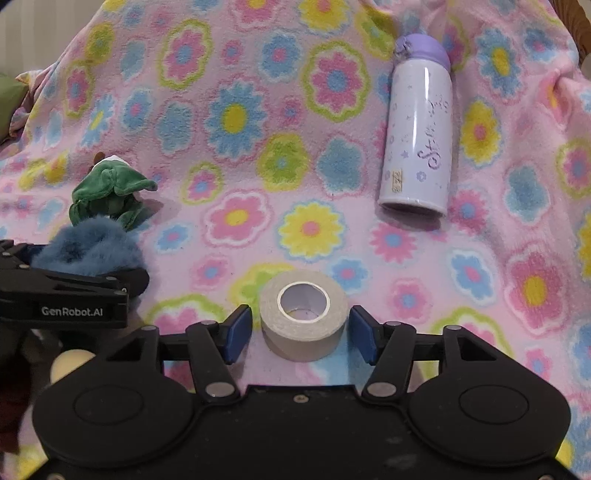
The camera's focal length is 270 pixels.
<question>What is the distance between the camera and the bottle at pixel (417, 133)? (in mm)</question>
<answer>The camera is 206 millimeters from the bottle at pixel (417, 133).</answer>
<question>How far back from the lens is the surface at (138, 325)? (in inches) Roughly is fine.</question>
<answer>About 6 inches from the camera.</answer>
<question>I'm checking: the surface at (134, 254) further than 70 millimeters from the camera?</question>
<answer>Yes.</answer>
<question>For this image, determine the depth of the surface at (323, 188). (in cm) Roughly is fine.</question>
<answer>The camera is 26 centimeters from the surface at (323, 188).</answer>
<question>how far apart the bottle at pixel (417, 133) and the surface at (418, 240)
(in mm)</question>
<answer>Roughly 91 millimeters.</answer>
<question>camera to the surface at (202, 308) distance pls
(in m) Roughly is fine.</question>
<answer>The surface at (202, 308) sits about 0.17 meters away.</answer>
